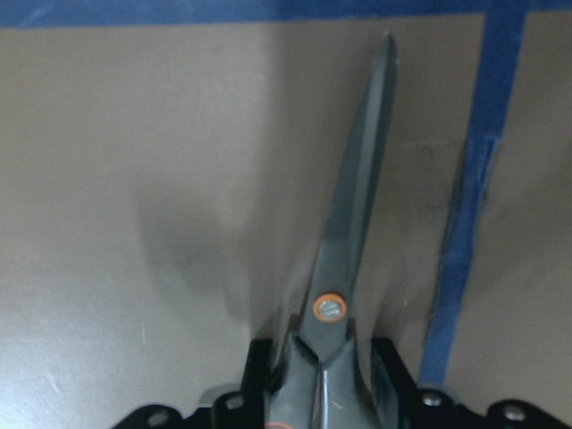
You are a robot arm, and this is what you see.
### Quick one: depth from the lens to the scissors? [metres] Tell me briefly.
Looks like 0.123 meters.

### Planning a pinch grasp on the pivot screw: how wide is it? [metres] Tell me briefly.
Best guess: 0.010 meters.

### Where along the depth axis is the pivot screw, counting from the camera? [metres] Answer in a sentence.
It's about 0.135 meters away.

